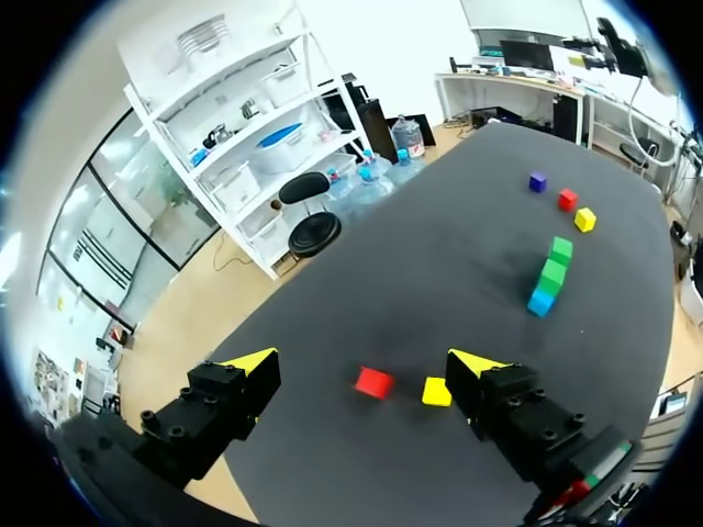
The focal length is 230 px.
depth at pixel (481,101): 2.26 meters
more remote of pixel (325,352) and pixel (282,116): Pixel (282,116)
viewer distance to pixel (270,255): 1.57 meters
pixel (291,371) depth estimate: 0.32 meters
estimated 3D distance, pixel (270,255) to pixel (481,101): 3.28 meters
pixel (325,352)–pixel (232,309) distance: 1.71 meters
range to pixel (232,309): 1.68 meters
